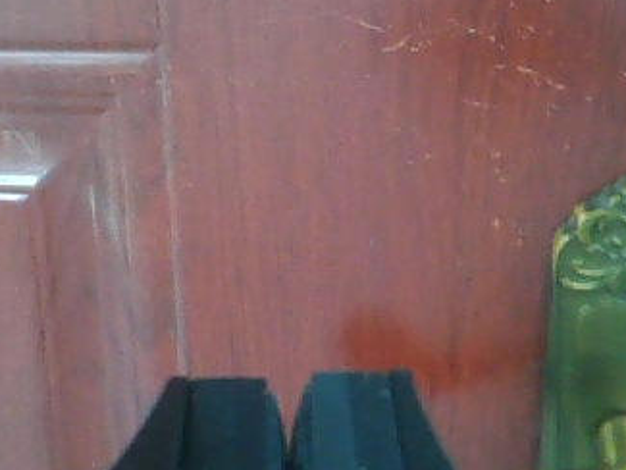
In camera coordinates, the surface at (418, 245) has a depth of 31.2 cm.
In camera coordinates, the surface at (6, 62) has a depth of 29.6 cm.
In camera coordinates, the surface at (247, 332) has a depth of 32.9 cm.
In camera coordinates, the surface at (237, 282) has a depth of 32.2 cm.
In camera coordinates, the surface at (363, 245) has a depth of 31.3 cm.
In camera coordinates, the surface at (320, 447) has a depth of 9.6 cm.
